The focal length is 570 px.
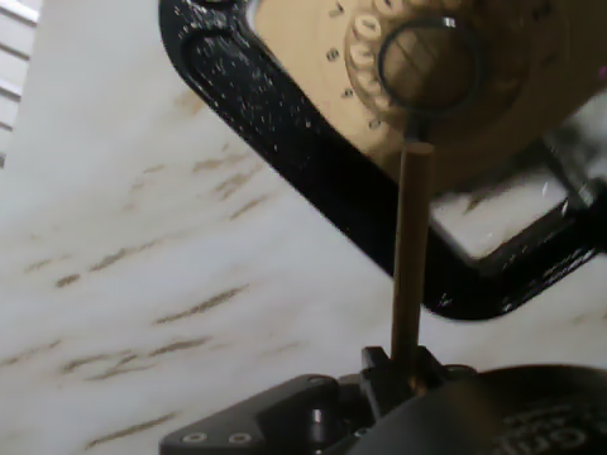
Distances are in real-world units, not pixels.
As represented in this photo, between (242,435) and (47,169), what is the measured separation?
311 mm

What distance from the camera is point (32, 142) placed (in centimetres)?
36.6

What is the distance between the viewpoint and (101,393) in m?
0.412

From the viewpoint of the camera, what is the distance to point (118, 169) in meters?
0.371

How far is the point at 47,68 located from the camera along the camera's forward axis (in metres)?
0.355

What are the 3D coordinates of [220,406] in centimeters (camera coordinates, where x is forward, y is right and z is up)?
(41.7, -6.0, -13.1)

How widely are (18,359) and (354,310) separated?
9.45 inches

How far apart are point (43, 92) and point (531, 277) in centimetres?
31.9

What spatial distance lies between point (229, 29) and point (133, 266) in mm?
168

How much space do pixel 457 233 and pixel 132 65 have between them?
0.222 meters

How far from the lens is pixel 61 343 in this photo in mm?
401

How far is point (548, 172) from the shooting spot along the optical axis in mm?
316

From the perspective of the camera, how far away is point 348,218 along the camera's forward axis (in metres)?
0.353

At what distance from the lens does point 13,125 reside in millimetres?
364

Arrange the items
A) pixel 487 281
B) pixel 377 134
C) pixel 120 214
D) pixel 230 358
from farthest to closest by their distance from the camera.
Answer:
1. pixel 230 358
2. pixel 120 214
3. pixel 487 281
4. pixel 377 134

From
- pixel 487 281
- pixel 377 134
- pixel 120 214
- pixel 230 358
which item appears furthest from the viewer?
pixel 230 358

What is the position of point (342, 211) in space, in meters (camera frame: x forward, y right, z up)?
(0.353, 0.024, 0.010)

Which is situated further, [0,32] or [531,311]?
[531,311]

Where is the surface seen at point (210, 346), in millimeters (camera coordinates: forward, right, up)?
(405, -66, -85)

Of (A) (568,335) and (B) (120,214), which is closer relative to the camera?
(B) (120,214)

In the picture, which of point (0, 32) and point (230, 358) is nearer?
point (0, 32)

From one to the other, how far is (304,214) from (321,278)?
48 millimetres

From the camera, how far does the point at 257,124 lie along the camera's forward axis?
1.142 ft
